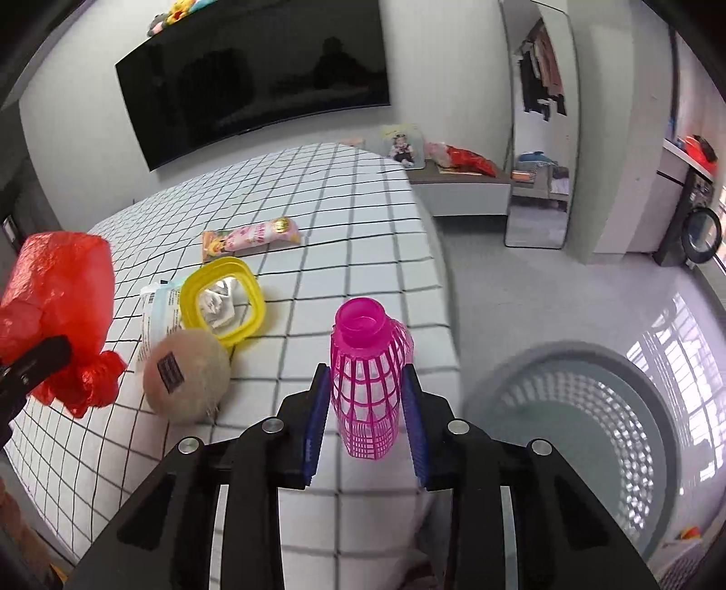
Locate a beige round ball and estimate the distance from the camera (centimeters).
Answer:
(186,377), 14.7 centimeters

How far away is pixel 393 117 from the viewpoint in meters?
1.11

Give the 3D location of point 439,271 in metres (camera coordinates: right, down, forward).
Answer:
(0.066, -0.034, 0.241)

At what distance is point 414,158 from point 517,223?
0.64 m

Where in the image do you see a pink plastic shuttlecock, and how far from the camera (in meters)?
(368, 381), 0.091 meters

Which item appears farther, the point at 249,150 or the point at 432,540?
the point at 249,150

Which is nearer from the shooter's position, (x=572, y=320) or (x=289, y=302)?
(x=289, y=302)

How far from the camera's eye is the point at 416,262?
251 mm

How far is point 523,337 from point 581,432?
847 mm

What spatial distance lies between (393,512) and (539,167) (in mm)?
1532

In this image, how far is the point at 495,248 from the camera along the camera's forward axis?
1.36 m

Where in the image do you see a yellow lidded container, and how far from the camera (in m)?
(223, 302), 0.222 m

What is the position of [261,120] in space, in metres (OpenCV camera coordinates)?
(-0.498, -0.911, 1.056)

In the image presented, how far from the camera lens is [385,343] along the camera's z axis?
0.09 meters

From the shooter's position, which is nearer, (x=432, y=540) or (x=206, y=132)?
(x=432, y=540)

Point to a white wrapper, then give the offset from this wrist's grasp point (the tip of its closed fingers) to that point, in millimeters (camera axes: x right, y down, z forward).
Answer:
[154,313], offset (-189, -33, 70)

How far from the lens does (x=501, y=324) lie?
104.7 centimetres

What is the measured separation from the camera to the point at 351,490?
13.4 cm

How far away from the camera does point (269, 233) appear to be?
0.28 metres

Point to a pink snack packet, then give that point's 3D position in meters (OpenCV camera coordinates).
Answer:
(254,236), at (-0.118, -0.078, 0.276)

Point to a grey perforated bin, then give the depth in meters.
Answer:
(590, 409), 0.222 meters

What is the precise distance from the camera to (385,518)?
0.12 meters

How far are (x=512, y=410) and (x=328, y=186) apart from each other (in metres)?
0.39
